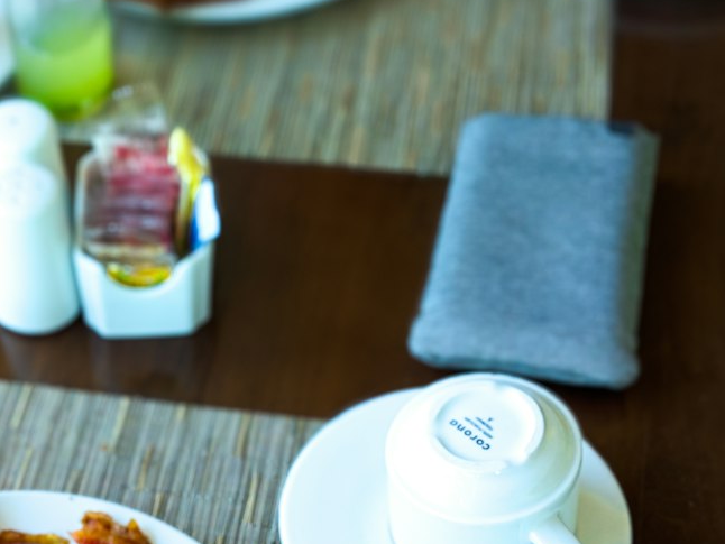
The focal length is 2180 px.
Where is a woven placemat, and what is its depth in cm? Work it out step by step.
Location: (393, 43)
Edges: (122, 80), (605, 1)
Apparent size = sqrt((605 - 122)**2 + (80 - 1)**2) = 489 px
Real size ~ 31.8 cm
Depth = focal length * real size / apparent size = 2180 * 31.8 / 489 = 141.8 cm
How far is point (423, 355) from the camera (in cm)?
120.2
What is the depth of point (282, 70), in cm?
141.4
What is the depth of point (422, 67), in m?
1.408
